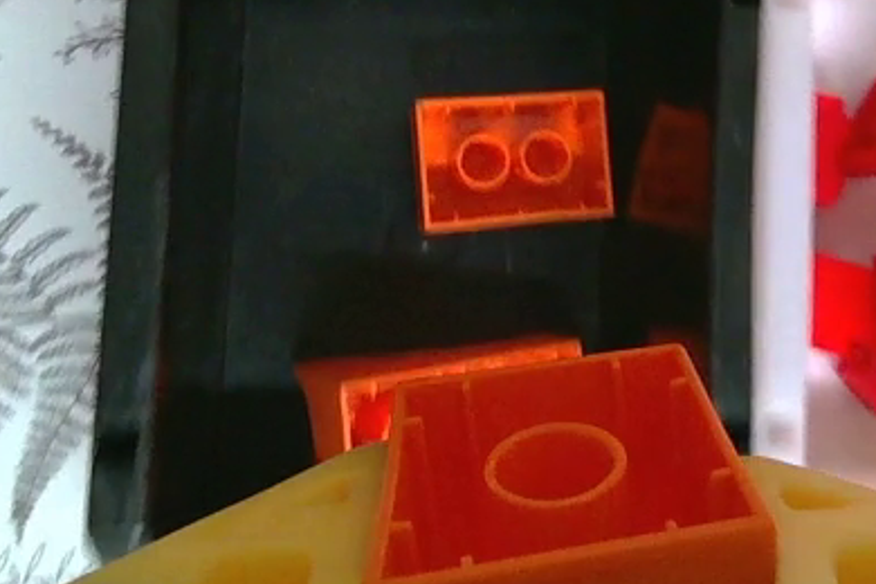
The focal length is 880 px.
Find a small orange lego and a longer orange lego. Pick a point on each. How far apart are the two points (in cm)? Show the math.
Small orange lego: at (508, 160), depth ≈ 21.6 cm
Longer orange lego: at (537, 504), depth ≈ 7.6 cm
Difference in the image plane ≈ 3.5 cm
Depth difference = 21.6 − 7.6 = 14.0 cm
Distance = √(difference in the image plane² + depth difference²) = √(3.5² + 14.0²) = 14.4 cm
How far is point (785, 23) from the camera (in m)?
0.18
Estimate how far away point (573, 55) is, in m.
0.24
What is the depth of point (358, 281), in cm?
23.0
